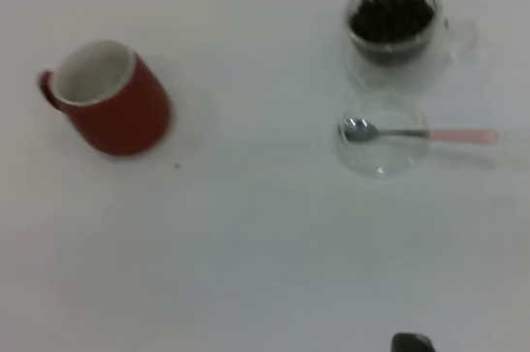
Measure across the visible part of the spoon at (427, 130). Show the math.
Physical size: about 14.6 cm
Opposite edges: (341, 129), (496, 131)
Size in the image = sqrt((496 - 341)^2 + (131 - 129)^2) = 155 px
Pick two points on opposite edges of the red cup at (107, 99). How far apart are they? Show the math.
Physical size: about 9.0 cm
Opposite edges: (77, 129), (144, 64)
Size in the image = sqrt((144 - 77)^2 + (129 - 64)^2) = 93 px
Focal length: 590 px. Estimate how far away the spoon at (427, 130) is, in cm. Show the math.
Depth = focal length * physical size / size in the image = 590 * 14.6 / 155 = 55.6 cm
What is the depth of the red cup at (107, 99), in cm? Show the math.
Depth = focal length * physical size / size in the image = 590 * 9.0 / 93 = 57.1 cm
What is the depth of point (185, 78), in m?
0.66
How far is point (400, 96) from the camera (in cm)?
58.7
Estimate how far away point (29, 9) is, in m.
0.76
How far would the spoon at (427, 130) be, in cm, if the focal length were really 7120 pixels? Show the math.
Depth = focal length * physical size / size in the image = 7120 * 14.6 / 155 = 670.7 cm
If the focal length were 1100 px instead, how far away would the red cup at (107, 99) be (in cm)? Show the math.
Depth = focal length * physical size / size in the image = 1100 * 9.0 / 93 = 106.5 cm
